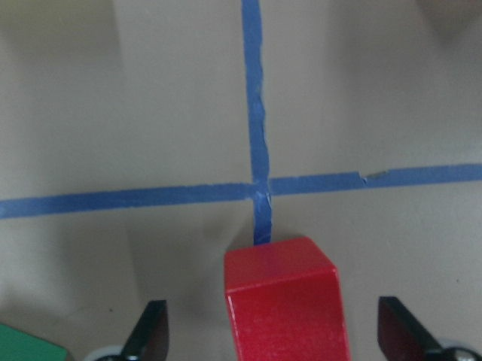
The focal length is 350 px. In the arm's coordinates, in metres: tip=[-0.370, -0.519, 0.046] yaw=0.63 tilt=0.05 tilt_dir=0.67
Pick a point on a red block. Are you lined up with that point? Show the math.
Red block: pixel (283, 296)
Spot straight below the gripper: (270, 306)
Error right in the image ≈ 0.006 m
Error up in the image ≈ 0.005 m
Image right, in the arm's axes = (cos(yaw), sin(yaw)) = (cos(0.63), sin(0.63)) = (0.808, 0.589)
Image up, in the arm's axes = (-sin(yaw), cos(yaw)) = (-0.589, 0.808)
Move = error right × image right + error up × image up = 0.006 × (0.808, 0.589) + 0.005 × (-0.589, 0.808) = (0.002, 0.008) m
New position = tip + move = (-0.370, -0.519) + (0.002, 0.008) = (-0.368, -0.511) m
Distance to move = √(0.002² + 0.008²) = 0.008 m
Lined up (within 0.02 m)? 0.008 < 0.02, so yes
